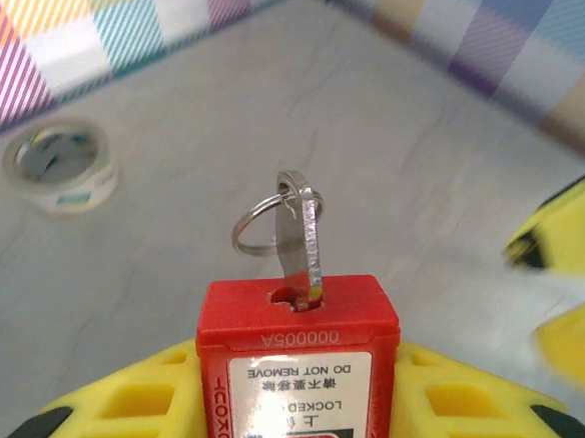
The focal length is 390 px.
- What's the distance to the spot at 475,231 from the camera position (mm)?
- 455 mm
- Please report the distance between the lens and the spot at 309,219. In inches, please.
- 2.9 in
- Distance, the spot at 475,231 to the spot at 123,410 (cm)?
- 45.6 cm
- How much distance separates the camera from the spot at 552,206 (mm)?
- 210 mm
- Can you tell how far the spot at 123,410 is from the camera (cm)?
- 7.0 cm
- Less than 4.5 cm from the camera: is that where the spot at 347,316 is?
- no
